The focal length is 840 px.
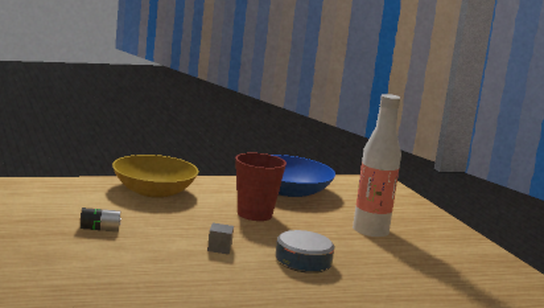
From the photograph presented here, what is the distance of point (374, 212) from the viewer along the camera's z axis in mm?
1416

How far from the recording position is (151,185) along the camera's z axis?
1426 millimetres

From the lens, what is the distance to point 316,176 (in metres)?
1.639

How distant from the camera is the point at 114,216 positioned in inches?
50.63

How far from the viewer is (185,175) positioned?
153.6 centimetres

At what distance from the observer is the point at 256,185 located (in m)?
1.400

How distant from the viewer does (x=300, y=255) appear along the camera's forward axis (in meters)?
1.240

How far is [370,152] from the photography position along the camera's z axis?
1.398 metres

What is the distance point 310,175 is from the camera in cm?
164.7
